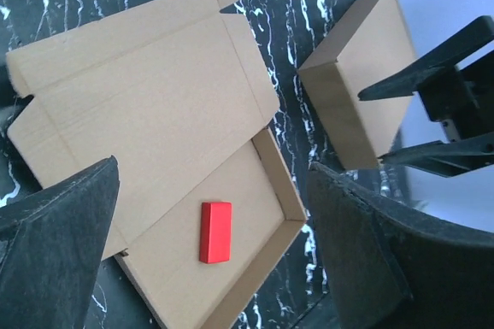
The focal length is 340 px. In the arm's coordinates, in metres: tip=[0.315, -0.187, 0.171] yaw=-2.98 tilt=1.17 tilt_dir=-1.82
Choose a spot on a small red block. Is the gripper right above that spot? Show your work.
Small red block: pixel (215, 238)
Going straight down, the gripper lands at: (77, 168)
Offset right in the image ≈ 0.131 m
Offset up in the image ≈ -0.067 m
Image right, in the arm's axes = (cos(yaw), sin(yaw)) = (cos(-2.98), sin(-2.98)) = (-0.987, -0.161)
Image up, in the arm's axes = (-sin(yaw), cos(yaw)) = (0.161, -0.987)
Move = offset right × image right + offset up × image up = 0.131 × (-0.987, -0.161) + (-0.067) × (0.161, -0.987) = (-0.140, 0.045) m
Target = tip + move = (0.315, -0.187) + (-0.140, 0.045) = (0.175, -0.142) m
Distance to move = √((-0.140)² + 0.045²) = 0.147 m
Lined up (within 0.02 m)? 0.147 ≥ 0.02, so no
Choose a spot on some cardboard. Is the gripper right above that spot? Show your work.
Cardboard: pixel (367, 46)
Going straight down, the gripper lands at: (77, 168)
Offset right in the image ≈ 0.372 m
Offset up in the image ≈ 0.177 m
Image right, in the arm's axes = (cos(yaw), sin(yaw)) = (cos(-2.98), sin(-2.98)) = (-0.987, -0.161)
Image up, in the arm's axes = (-sin(yaw), cos(yaw)) = (0.161, -0.987)
Move = offset right × image right + offset up × image up = 0.372 × (-0.987, -0.161) + 0.177 × (0.161, -0.987) = (-0.339, -0.235) m
Target = tip + move = (0.315, -0.187) + (-0.339, -0.235) = (-0.024, -0.422) m
Distance to move = √((-0.339)² + (-0.235)²) = 0.412 m
Lined up (within 0.02 m)? 0.412 ≥ 0.02, so no
